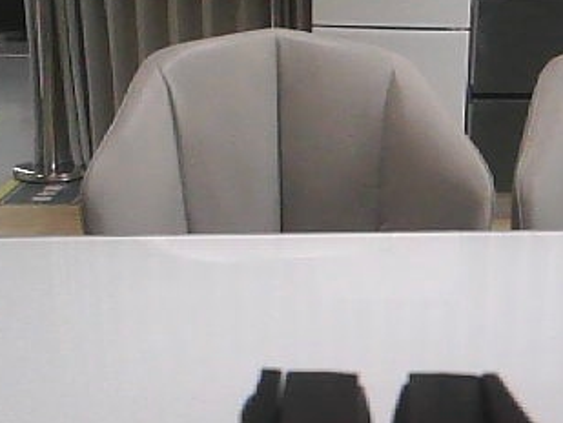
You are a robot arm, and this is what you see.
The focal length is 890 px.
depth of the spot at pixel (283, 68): 117.8 cm.
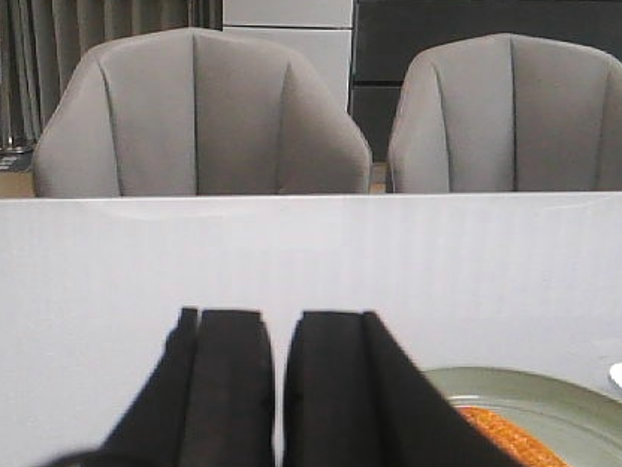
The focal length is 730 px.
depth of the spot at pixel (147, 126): 111.1 cm.
